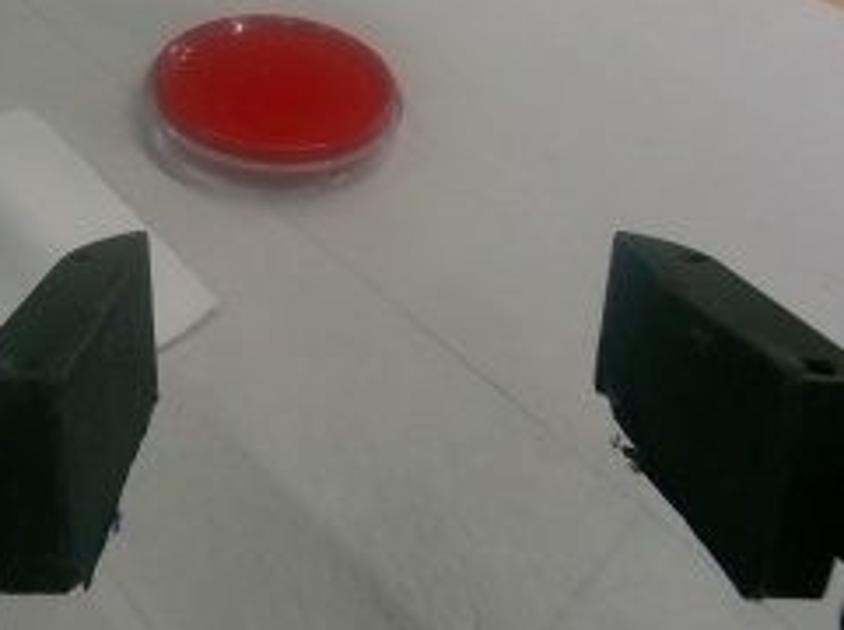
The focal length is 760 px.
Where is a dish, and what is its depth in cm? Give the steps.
Location: (271, 92)
Edge pixels: (155, 96), (397, 96)
Span in the image = 397 - 155 = 242 px
True span ~ 7.3 cm
Distance from the camera = focal length * true span / span in the image = 760 * 7.3 / 242 = 22.9 cm
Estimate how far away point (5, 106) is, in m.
0.238
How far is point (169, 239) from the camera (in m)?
0.204
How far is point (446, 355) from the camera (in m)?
0.185
